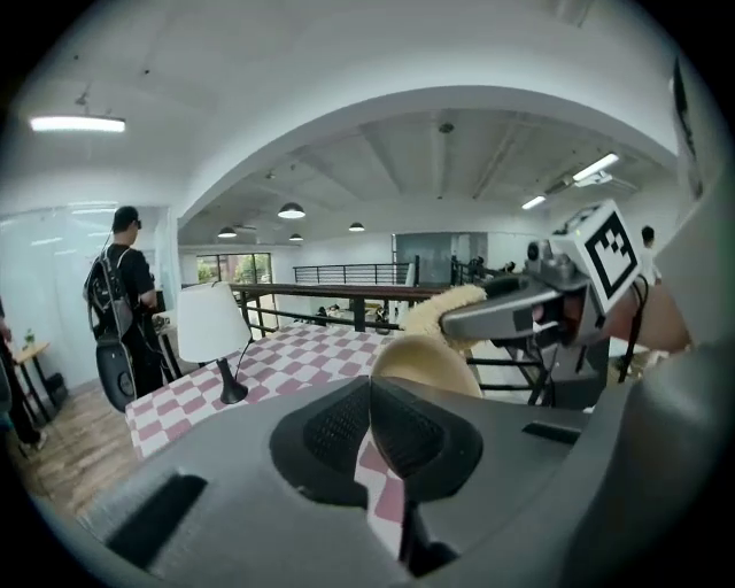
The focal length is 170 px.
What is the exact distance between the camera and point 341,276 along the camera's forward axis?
22.786 ft

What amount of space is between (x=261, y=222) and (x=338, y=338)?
19.148 feet

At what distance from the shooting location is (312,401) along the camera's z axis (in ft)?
0.235

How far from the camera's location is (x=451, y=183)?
4370 mm

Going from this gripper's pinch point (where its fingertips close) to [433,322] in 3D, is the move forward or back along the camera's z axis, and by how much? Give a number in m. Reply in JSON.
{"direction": "forward", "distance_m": 0.042}

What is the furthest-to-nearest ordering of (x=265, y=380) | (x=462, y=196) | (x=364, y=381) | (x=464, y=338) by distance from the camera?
(x=462, y=196)
(x=265, y=380)
(x=464, y=338)
(x=364, y=381)

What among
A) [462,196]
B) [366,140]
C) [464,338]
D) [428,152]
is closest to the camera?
[464,338]

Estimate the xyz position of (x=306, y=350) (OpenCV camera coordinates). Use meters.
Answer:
(-0.275, 0.274, 0.743)

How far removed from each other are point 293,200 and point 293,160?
1892 mm

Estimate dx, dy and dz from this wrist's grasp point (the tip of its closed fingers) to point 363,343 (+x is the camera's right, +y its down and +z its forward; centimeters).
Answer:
(-2.2, 19.9, 69.1)

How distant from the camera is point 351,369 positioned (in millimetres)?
612

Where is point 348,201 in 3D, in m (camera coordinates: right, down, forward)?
(-0.613, -3.077, 5.539)

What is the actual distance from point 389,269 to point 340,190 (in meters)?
3.221

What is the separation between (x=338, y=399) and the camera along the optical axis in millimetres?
78

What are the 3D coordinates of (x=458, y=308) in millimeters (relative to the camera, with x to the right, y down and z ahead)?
(82, 16, 143)

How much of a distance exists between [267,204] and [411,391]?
6.223 metres

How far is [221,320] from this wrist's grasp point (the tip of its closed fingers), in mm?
452

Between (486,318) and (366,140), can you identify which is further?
(366,140)

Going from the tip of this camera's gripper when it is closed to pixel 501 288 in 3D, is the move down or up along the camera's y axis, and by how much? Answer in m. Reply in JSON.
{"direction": "up", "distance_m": 0.056}

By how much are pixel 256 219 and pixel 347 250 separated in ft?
11.243

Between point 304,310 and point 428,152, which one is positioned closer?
point 428,152

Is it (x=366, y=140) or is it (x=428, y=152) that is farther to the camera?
(x=428, y=152)

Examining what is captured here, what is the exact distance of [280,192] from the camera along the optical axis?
13.216 ft

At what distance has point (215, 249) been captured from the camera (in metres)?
4.086

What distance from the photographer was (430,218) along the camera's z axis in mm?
5421

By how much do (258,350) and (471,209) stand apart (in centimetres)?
654.2

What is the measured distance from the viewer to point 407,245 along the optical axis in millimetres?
6111
